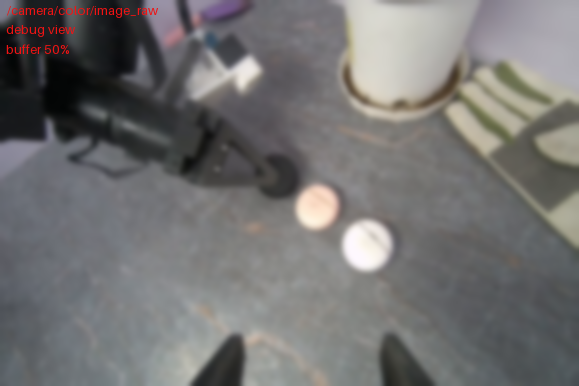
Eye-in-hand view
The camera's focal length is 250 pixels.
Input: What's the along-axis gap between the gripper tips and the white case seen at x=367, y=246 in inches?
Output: 5.5
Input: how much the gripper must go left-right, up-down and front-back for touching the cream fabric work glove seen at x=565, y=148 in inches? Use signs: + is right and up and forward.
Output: [10.5, 0.9, 7.5]
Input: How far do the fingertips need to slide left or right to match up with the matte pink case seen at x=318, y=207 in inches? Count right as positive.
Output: 0.4
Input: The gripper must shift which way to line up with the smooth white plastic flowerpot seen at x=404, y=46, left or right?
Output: right
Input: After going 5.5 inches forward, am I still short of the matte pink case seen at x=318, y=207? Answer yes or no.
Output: yes
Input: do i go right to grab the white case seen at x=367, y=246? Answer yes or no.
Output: yes
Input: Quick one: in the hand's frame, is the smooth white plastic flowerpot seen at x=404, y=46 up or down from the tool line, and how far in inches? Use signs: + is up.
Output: 4.4
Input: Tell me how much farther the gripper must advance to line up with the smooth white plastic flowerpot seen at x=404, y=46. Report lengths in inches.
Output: 9.0
